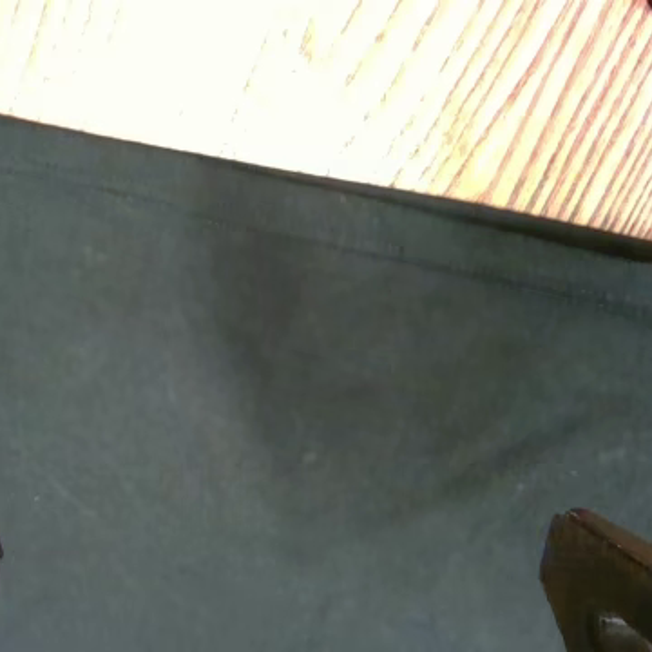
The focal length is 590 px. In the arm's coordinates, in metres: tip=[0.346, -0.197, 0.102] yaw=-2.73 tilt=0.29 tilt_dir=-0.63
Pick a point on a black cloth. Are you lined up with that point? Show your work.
Black cloth: pixel (272, 386)
Going straight down, the gripper lands at: (320, 369)
Offset right in the picture ≈ -0.017 m
Offset up in the picture ≈ -0.007 m
Picture right, in the arm's axes = (cos(yaw), sin(yaw)) = (cos(-2.73), sin(-2.73)) = (-0.916, -0.400)
Picture up, in the arm's axes = (-sin(yaw), cos(yaw)) = (0.400, -0.916)
Move = offset right × picture right + offset up × picture up = -0.017 × (-0.916, -0.400) + (-0.007) × (0.400, -0.916) = (0.013, 0.013) m
Target = tip + move = (0.346, -0.197) + (0.013, 0.013) = (0.359, -0.184) m
Length of the move = √(0.013² + 0.013²) = 0.018 m
Lined up (within 0.02 m)? 0.018 < 0.02, so yes
